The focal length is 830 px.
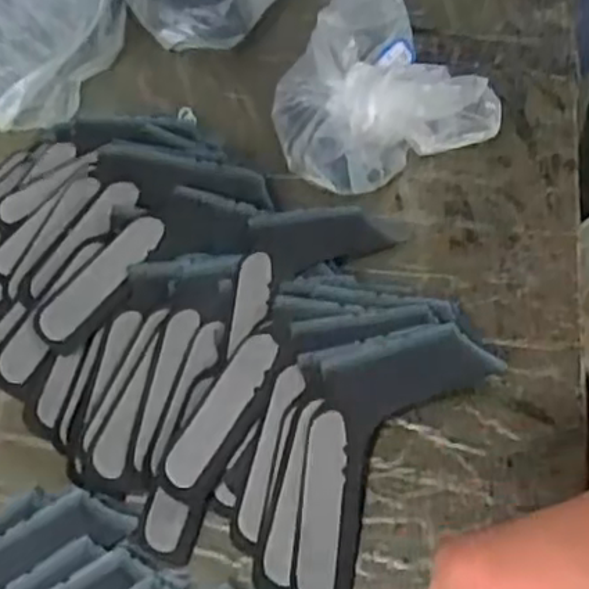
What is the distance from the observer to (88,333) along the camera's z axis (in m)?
0.440

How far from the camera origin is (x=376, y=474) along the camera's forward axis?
41.9 cm

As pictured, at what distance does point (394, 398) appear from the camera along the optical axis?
0.427 metres

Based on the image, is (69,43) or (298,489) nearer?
(298,489)

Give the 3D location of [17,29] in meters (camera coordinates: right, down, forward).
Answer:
(-0.194, -0.186, 0.582)

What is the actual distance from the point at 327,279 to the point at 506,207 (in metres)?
0.128

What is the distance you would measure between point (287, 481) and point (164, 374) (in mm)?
84

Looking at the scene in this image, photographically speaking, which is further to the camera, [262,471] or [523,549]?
[262,471]

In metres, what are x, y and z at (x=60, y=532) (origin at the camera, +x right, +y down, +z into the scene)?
(-0.108, 0.110, 0.413)

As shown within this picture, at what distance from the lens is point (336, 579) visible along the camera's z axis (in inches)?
15.31

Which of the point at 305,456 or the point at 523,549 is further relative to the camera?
the point at 305,456

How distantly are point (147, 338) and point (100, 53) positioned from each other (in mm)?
279

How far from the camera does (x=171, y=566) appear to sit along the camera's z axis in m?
0.404

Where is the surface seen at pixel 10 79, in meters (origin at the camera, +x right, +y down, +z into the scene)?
(-0.198, -0.151, 0.586)

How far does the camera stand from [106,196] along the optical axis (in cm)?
47.6

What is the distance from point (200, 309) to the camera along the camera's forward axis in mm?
451

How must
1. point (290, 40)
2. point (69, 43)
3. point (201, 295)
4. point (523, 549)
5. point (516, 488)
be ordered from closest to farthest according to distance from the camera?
point (523, 549) < point (516, 488) < point (201, 295) < point (69, 43) < point (290, 40)

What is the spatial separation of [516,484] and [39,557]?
0.225 metres

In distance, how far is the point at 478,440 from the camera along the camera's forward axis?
0.423 m

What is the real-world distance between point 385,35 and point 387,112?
0.088 meters

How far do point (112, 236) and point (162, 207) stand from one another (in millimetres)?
33

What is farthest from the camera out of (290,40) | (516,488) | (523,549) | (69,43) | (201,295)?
(290,40)

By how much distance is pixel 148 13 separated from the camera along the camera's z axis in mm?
598
